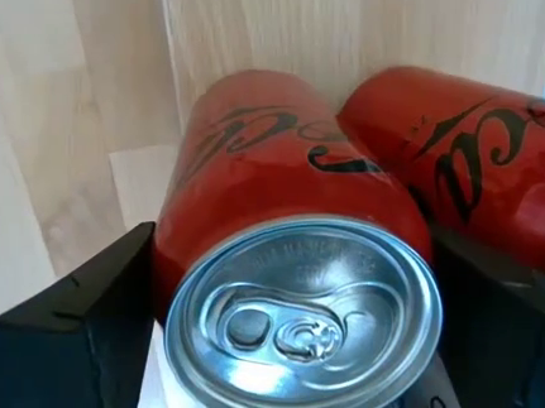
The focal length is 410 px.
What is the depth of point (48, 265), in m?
0.24
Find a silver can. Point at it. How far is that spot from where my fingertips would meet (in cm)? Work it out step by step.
Where the fingertips would meet: at (285, 251), depth ≈ 10.9 cm
Silver can: at (306, 312), depth ≈ 8.0 cm
Forward = object depth - fingertip depth = 8.0 - 10.9 = -2.9 cm
Right of the fingertips ≈ 0.1 cm
Down from the fingertips ≈ 0.7 cm
Distance = √(forward² + right² + down²) = √((-2.9)² + 0.1² + 0.7²) = 3.0 cm
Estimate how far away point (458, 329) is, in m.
0.08
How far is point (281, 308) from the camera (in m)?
0.08
